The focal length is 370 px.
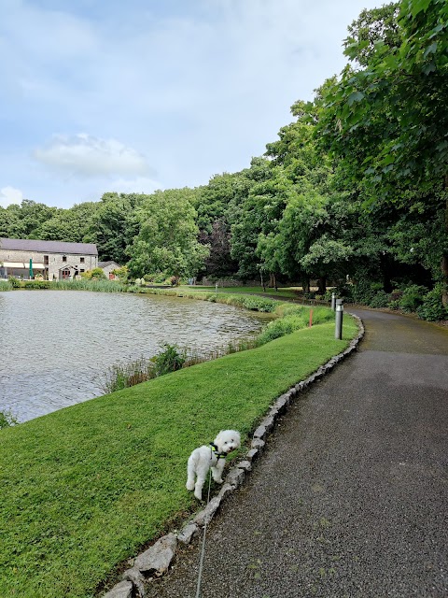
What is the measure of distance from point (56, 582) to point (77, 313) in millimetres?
20684

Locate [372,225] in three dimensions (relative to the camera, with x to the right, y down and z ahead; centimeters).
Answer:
(873, -430, 2145)

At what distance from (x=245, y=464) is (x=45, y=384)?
20.9ft

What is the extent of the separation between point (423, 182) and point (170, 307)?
21.1 meters

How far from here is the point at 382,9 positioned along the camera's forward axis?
1775 cm

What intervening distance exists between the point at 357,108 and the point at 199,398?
432cm

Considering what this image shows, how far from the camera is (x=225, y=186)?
58.8m

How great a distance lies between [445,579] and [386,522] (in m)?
0.56

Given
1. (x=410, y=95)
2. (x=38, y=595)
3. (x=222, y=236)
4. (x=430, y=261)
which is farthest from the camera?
(x=222, y=236)

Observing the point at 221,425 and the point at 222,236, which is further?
the point at 222,236

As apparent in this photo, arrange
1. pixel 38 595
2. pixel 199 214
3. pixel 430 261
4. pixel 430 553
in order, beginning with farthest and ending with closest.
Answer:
1. pixel 199 214
2. pixel 430 261
3. pixel 430 553
4. pixel 38 595

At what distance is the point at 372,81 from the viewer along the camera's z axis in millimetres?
4289

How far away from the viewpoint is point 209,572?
235cm

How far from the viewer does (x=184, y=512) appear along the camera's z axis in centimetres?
295

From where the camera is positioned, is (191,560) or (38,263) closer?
(191,560)

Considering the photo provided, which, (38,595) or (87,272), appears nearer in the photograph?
(38,595)

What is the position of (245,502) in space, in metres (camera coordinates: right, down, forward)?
(0.18, 1.72, 3.09)

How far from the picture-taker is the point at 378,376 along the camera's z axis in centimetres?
715

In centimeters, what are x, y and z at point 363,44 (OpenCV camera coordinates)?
(168, -307, 441)

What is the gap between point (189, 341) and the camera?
44.3 feet

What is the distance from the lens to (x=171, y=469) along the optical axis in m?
3.48

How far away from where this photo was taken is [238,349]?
11422mm

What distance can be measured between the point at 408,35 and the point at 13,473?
246 inches
